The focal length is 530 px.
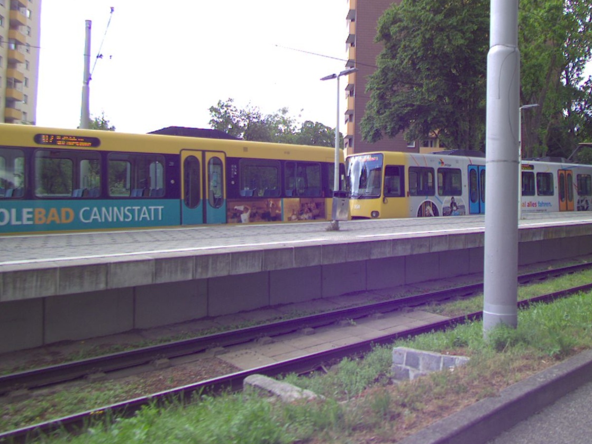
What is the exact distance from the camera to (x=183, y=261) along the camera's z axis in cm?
750

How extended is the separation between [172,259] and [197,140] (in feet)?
26.4

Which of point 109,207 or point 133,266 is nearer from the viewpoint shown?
point 133,266

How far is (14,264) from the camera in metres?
6.49

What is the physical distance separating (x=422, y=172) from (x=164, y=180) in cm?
1354

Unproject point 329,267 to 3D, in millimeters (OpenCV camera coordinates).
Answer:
(646, 824, 10124)

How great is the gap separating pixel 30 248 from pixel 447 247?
7979mm

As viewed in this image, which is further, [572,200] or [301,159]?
[572,200]

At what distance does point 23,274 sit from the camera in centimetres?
628

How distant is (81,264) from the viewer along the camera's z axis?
21.9 feet

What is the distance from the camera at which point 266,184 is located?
57.3 feet

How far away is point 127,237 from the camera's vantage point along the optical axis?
11.0m

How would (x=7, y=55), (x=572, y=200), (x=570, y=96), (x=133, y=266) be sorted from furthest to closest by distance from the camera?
(x=7, y=55)
(x=570, y=96)
(x=572, y=200)
(x=133, y=266)

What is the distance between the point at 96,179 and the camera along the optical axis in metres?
14.1

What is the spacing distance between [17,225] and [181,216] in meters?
3.96

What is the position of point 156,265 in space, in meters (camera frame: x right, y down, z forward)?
(-1.89, 0.56, 7.25)

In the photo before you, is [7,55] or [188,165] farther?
[7,55]

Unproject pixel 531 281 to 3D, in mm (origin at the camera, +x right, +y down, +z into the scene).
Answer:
(5321, 1286, 11776)

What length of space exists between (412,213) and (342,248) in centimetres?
1150

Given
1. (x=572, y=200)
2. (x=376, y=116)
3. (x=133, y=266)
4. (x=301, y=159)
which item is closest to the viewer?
(x=133, y=266)

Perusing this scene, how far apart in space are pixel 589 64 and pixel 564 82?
2.23m

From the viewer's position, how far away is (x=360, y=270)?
10616 mm

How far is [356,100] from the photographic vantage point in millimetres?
56992
